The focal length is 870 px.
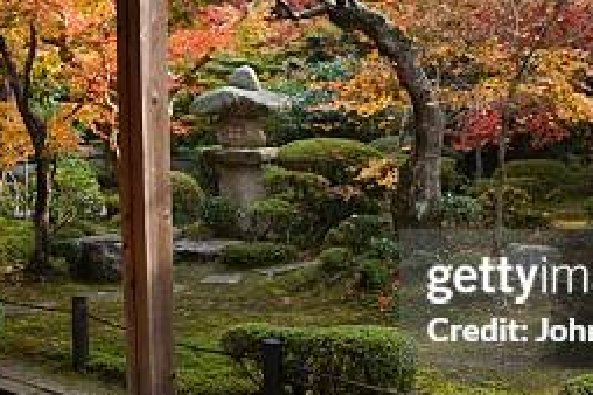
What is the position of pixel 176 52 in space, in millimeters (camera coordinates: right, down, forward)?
(-1320, -1587, 9427)

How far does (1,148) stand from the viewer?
10451 mm

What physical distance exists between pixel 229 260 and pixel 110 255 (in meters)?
1.48

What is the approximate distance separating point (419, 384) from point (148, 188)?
3.66 meters

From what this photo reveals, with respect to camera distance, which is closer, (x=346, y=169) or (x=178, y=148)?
(x=346, y=169)

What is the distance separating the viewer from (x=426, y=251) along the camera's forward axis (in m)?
9.46

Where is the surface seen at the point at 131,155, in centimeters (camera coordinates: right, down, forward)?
(-67, -17, 351)

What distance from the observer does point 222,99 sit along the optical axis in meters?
12.1

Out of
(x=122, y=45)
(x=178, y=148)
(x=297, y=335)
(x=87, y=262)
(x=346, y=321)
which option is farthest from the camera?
(x=178, y=148)

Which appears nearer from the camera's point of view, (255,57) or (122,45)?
(122,45)

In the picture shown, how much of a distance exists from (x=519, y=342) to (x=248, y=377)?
250cm

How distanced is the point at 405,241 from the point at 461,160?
4.81 m

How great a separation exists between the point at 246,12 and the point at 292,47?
528cm

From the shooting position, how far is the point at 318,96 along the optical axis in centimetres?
1483

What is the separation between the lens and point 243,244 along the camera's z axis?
1137 centimetres

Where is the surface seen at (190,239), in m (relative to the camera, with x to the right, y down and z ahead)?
(-1.47, 0.57, 12.03)

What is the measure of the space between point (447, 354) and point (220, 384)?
76.3 inches

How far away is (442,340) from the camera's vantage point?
778 centimetres

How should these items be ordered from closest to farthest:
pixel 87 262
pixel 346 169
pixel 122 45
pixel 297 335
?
1. pixel 122 45
2. pixel 297 335
3. pixel 87 262
4. pixel 346 169

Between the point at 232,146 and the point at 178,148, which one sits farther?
the point at 178,148

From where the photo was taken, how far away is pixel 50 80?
10.6 m

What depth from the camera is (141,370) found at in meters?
3.57

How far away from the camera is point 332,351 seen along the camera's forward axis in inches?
235
